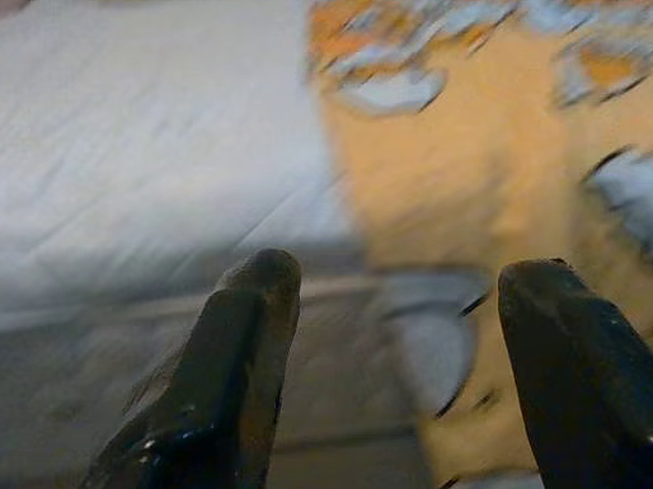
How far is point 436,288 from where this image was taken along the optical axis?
46.9 cm

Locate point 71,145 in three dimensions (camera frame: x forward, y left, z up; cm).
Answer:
(62.7, 30.1, 11.8)

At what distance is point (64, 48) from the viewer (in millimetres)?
983

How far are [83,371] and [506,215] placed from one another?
45.1 centimetres

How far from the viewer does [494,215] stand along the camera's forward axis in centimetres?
46.7

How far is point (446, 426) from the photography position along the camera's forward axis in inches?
20.64

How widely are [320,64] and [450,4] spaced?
33.9 centimetres

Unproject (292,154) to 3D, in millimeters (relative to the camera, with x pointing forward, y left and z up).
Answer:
(547, 35, 95)

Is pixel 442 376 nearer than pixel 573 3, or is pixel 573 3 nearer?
pixel 442 376

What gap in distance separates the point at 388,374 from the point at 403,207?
0.657 ft

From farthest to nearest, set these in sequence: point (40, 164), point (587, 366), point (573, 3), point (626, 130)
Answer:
1. point (573, 3)
2. point (40, 164)
3. point (626, 130)
4. point (587, 366)

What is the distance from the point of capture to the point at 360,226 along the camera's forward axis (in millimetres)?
470

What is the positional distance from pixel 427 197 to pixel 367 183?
58 millimetres

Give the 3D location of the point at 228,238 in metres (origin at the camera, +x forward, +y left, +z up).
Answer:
(0.502, 0.093, 0.006)

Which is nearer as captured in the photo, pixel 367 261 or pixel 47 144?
pixel 367 261

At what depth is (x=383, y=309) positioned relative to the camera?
0.500 m

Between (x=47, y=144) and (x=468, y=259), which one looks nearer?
(x=468, y=259)

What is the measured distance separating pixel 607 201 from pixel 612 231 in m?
0.028

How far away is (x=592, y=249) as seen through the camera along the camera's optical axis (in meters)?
0.456

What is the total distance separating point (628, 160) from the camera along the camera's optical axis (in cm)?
46.0

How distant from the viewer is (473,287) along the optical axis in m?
0.473

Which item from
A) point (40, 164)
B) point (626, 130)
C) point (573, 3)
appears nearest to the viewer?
point (626, 130)

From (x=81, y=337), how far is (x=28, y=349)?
5.3 cm
